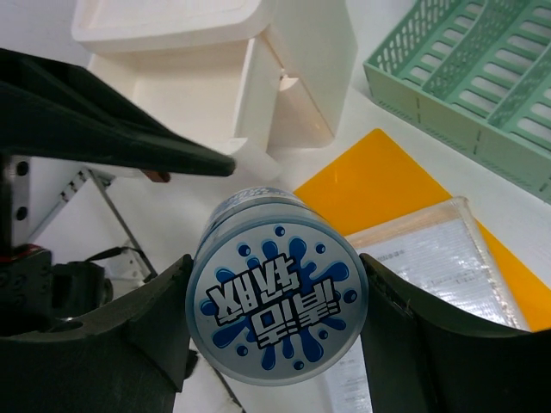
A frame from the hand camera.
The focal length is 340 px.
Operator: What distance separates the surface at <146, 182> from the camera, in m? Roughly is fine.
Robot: 0.64 m
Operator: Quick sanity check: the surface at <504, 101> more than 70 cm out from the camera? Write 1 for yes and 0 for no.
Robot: 0
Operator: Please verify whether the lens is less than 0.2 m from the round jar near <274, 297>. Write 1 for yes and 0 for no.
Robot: 1
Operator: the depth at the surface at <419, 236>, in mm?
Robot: 413 mm
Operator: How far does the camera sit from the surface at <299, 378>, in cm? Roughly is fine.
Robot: 13 cm
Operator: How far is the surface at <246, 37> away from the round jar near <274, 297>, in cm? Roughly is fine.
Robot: 27 cm
